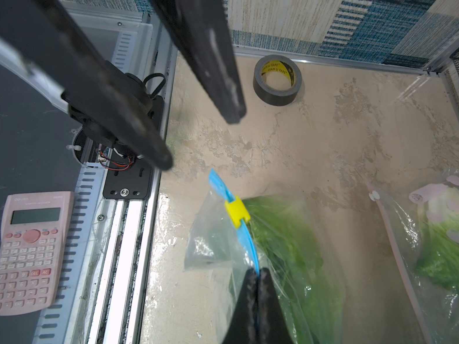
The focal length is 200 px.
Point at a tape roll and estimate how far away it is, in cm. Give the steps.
Pixel: (274, 62)
Edge pixels: (274, 105), (280, 55)
Size in the image = sqrt((280 - 274)^2 + (105 - 55)^2) = 50 px
Actual size: about 11.1 cm
Distance from the camera = focal length * actual size / size in the image = 200 * 11.1 / 50 = 44.4 cm
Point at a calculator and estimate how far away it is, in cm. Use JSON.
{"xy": [37, 214], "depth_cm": 29.6}
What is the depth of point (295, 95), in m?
0.44
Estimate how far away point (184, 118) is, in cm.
40.1
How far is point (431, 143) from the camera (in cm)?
47.4
